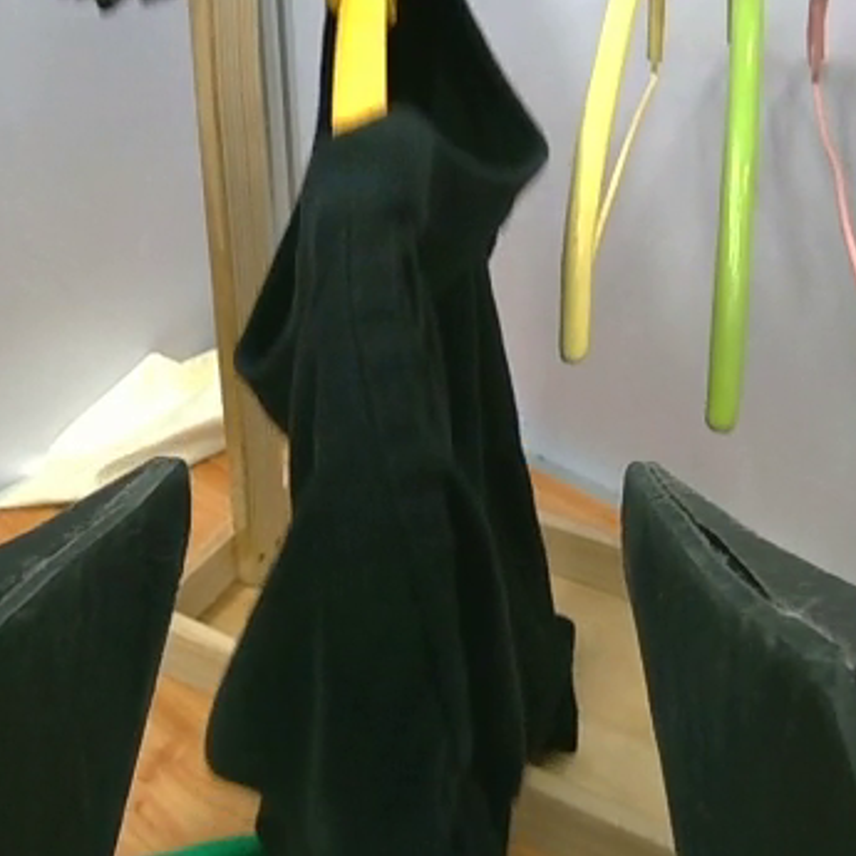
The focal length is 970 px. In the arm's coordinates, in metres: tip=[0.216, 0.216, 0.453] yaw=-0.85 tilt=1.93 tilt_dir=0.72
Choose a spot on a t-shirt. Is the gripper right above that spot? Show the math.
T-shirt: pixel (390, 365)
Where the gripper would land: (402, 611)
Offset right in the image ≈ -0.002 m
Offset up in the image ≈ 0.023 m
Image right, in the arm's axes = (cos(yaw), sin(yaw)) = (cos(-0.85), sin(-0.85)) = (0.660, -0.751)
Image up, in the arm's axes = (-sin(yaw), cos(yaw)) = (0.751, 0.660)
Move = offset right * image right + offset up * image up = -0.002 * (0.660, -0.751) + 0.023 * (0.751, 0.660) = (0.016, 0.017) m
Target = tip + move = (0.216, 0.216) + (0.016, 0.017) = (0.232, 0.233) m
Distance to move = sqrt(0.016^2 + 0.017^2) = 0.023 m
Lined up (within 0.02 m)? 0.023 >= 0.02, so no
